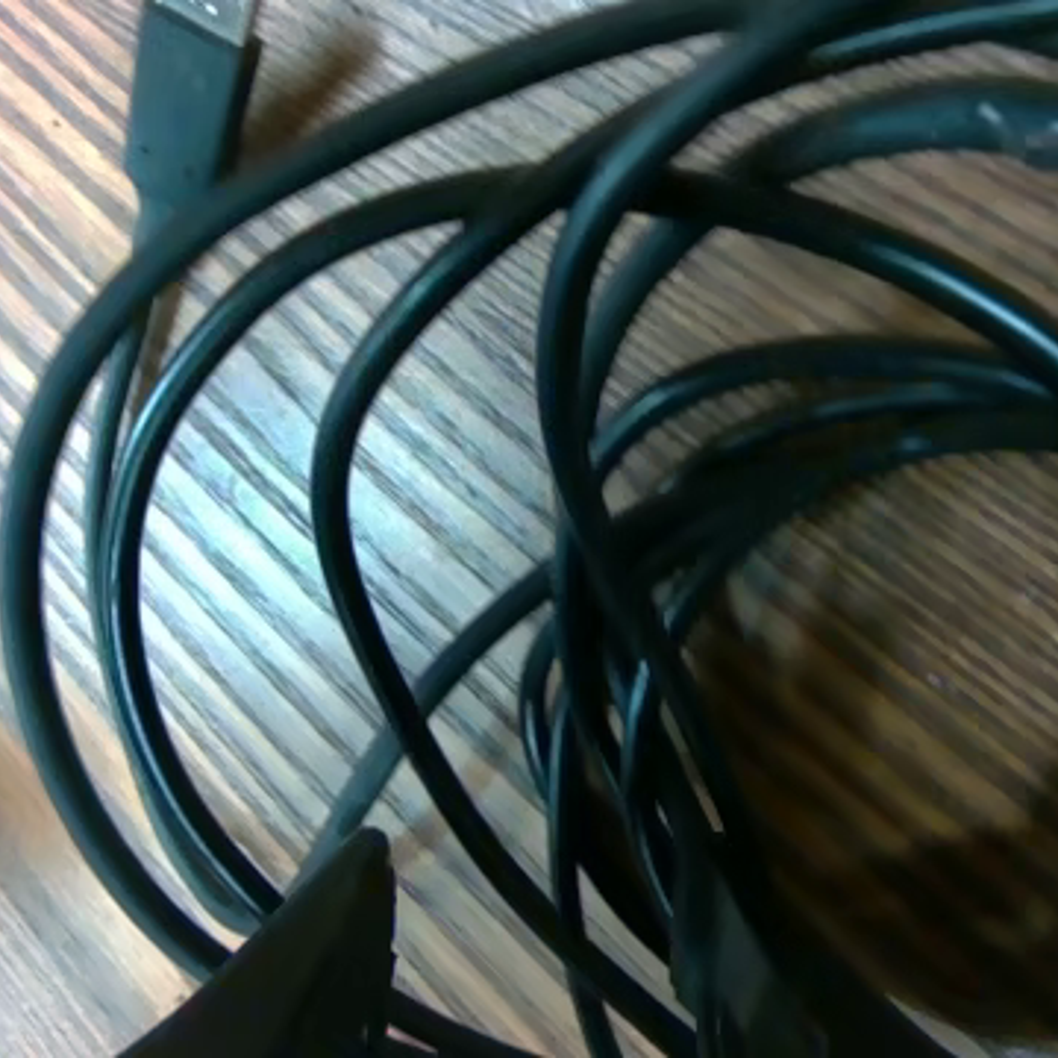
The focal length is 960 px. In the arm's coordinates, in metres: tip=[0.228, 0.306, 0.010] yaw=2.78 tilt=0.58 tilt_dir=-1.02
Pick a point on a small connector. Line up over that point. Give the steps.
Small connector: pixel (198, 48)
Going straight down, the gripper lands at: (606, 823)
Error right in the picture ≈ -0.053 m
Error up in the picture ≈ 0.091 m
Picture right, in the arm's axes = (cos(yaw), sin(yaw)) = (cos(2.78), sin(2.78)) = (-0.935, 0.354)
Picture up, in the arm's axes = (-sin(yaw), cos(yaw)) = (-0.354, -0.935)
Move = error right × picture right + error up × picture up = -0.053 × (-0.935, 0.354) + 0.091 × (-0.354, -0.935) = (0.017, -0.104) m
Target = tip + move = (0.228, 0.306) + (0.017, -0.104) = (0.245, 0.202) m
Length of the move = √(0.017² + (-0.104)²) = 0.105 m
Lined up already (within 0.02 m)? 0.105 ≥ 0.02, so no
